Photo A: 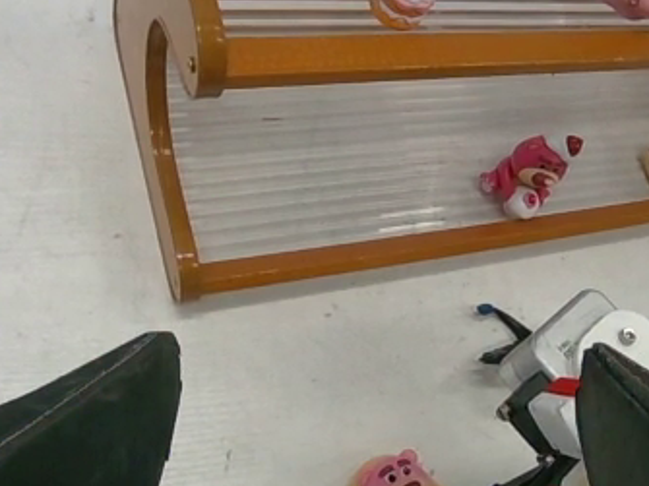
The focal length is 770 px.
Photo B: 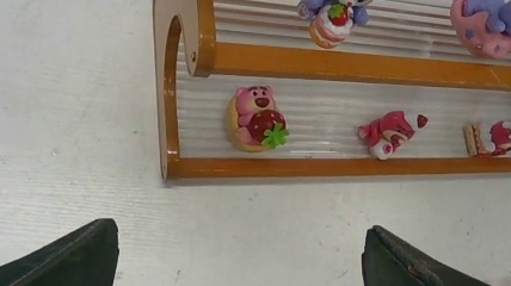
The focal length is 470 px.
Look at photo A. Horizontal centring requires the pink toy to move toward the left.
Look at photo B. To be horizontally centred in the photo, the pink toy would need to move left.
